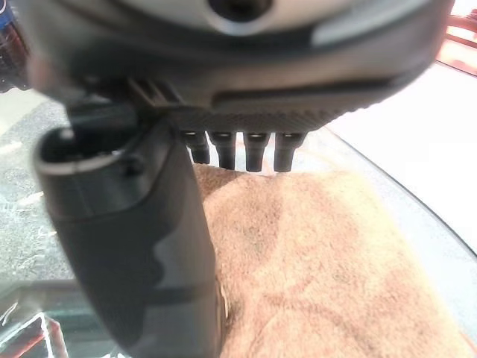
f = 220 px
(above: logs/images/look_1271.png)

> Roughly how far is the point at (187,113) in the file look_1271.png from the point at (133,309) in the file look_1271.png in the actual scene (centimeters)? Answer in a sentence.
From the point at (187,113) in the file look_1271.png to the point at (133,309) in the file look_1271.png it is 6.0 cm.
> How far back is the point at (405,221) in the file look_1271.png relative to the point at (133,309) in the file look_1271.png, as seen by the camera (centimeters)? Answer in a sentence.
From the camera, the point at (405,221) in the file look_1271.png is more distant than the point at (133,309) in the file look_1271.png by 14.6 cm.
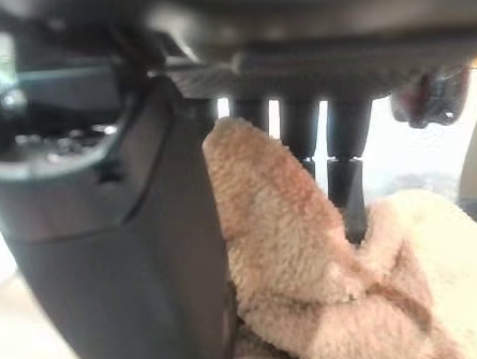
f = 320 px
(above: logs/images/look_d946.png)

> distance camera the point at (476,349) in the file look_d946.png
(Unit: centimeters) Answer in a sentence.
The camera sees the point at (476,349) in the file look_d946.png at a depth of 6.9 cm.
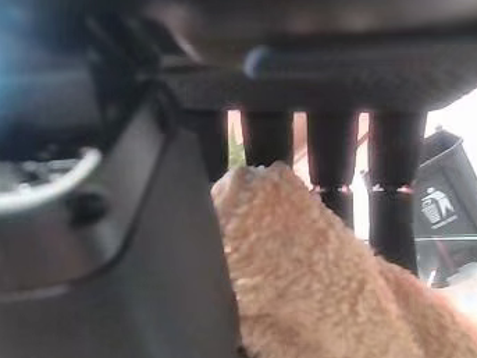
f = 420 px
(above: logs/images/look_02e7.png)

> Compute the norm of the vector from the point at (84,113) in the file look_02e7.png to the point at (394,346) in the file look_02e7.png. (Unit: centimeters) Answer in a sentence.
Between the point at (84,113) in the file look_02e7.png and the point at (394,346) in the file look_02e7.png, the distance is 6.7 cm.
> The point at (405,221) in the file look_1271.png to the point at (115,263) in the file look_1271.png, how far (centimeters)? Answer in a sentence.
The point at (405,221) in the file look_1271.png and the point at (115,263) in the file look_1271.png sit about 24.7 cm from each other.
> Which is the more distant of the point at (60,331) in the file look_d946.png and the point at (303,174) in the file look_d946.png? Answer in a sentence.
When the point at (60,331) in the file look_d946.png and the point at (303,174) in the file look_d946.png are compared by camera distance, the farther is the point at (303,174) in the file look_d946.png.
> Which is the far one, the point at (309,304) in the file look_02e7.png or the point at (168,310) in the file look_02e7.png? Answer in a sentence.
Between the point at (309,304) in the file look_02e7.png and the point at (168,310) in the file look_02e7.png, the object deeper in the scene is the point at (309,304) in the file look_02e7.png.
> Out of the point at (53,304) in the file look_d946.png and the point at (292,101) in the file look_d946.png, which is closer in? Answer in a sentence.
Checking the point at (53,304) in the file look_d946.png against the point at (292,101) in the file look_d946.png, the one with less depth is the point at (53,304) in the file look_d946.png.
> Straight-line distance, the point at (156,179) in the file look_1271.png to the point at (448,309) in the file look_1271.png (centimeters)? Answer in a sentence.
A string stretched from the point at (156,179) in the file look_1271.png to the point at (448,309) in the file look_1271.png would measure 21.6 cm.
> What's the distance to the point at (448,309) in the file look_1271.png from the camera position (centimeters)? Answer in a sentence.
The depth at the point at (448,309) in the file look_1271.png is 15.6 cm.
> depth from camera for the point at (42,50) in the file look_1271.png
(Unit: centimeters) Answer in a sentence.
From where the picture was taken, the point at (42,50) in the file look_1271.png is about 5.3 cm away.
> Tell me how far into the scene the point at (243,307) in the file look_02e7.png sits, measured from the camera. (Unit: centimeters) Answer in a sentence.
The range from the camera to the point at (243,307) in the file look_02e7.png is 7.9 cm.
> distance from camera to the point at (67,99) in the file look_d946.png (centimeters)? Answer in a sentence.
The point at (67,99) in the file look_d946.png lies at roughly 4.8 cm from the camera.
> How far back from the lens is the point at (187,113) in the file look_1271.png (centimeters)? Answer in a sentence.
The point at (187,113) in the file look_1271.png lies at roughly 6.3 cm from the camera.
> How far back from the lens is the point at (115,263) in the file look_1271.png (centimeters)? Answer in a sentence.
Along the camera's viewing axis, the point at (115,263) in the file look_1271.png is 6.1 cm out.
